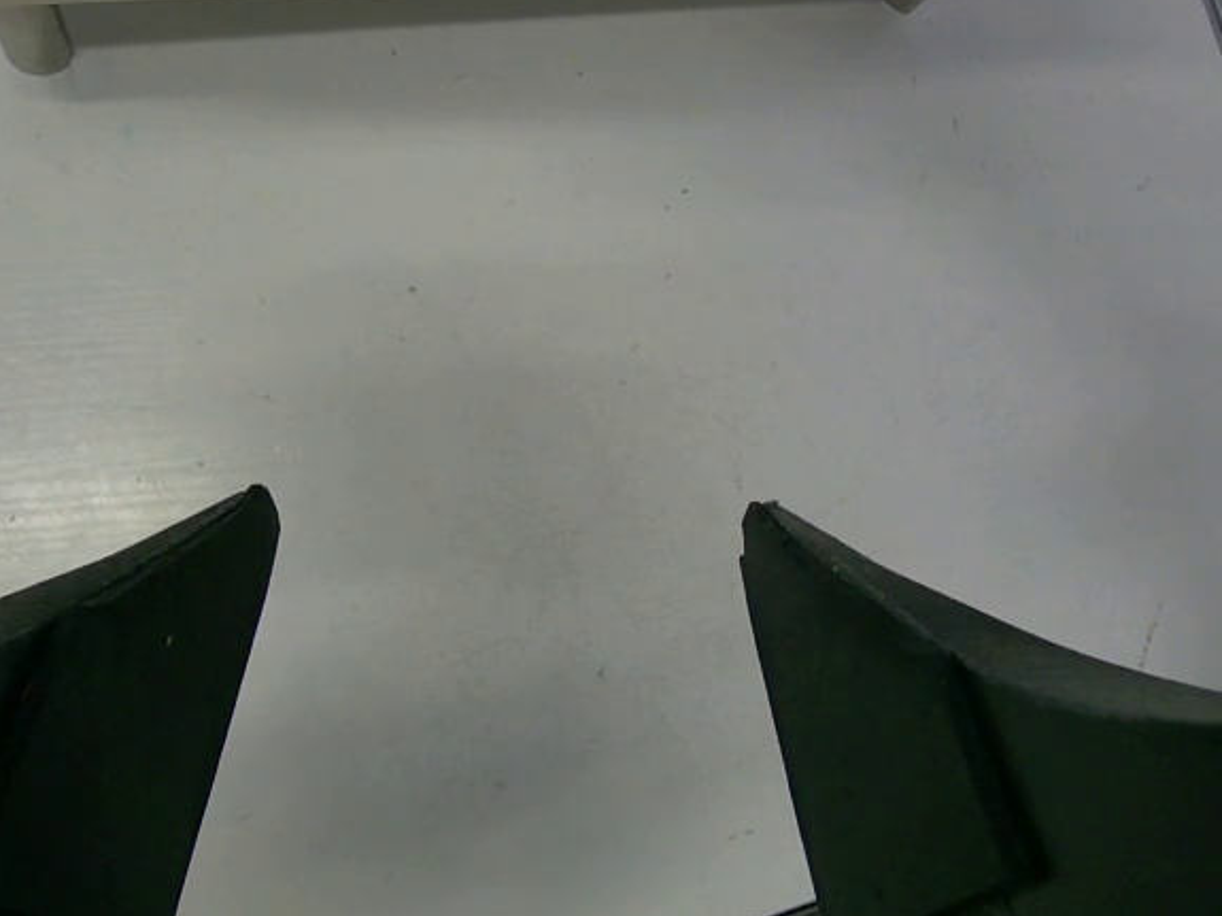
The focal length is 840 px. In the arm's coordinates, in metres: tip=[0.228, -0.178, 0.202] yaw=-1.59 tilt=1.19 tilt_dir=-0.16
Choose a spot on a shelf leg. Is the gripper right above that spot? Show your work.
Shelf leg: pixel (35, 35)
Spot straight below the gripper: (357, 588)
Gap right in the picture ≈ -0.139 m
Gap up in the picture ≈ 0.195 m
Picture right, in the arm's axes = (cos(yaw), sin(yaw)) = (cos(-1.59), sin(-1.59)) = (-0.019, -1.000)
Picture up, in the arm's axes = (-sin(yaw), cos(yaw)) = (1.000, -0.019)
Move = gap right × picture right + gap up × picture up = -0.139 × (-0.019, -1.000) + 0.195 × (1.000, -0.019) = (0.198, 0.135) m
Target = tip + move = (0.228, -0.178) + (0.198, 0.135) = (0.426, -0.043) m
Distance to move = √(0.198² + 0.135²) = 0.240 m
Lined up (within 0.02 m)? 0.240 ≥ 0.02, so no
